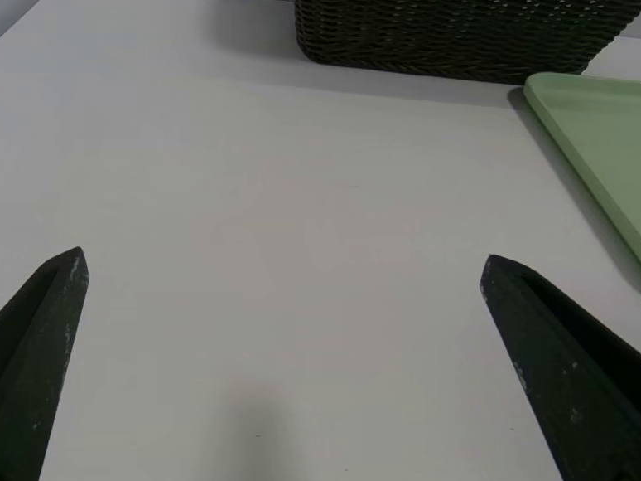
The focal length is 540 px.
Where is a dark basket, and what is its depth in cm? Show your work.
Position in the image: (491, 31)
Edge pixels: (296, 31), (619, 31)
Size in the image = 619 - 296 = 323 px
Actual size ≈ 24.2 cm
Depth = focal length * actual size / size in the image = 540 * 24.2 / 323 = 40.5 cm
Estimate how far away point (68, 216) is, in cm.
27.6
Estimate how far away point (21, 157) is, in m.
0.31
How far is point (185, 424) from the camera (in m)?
0.20
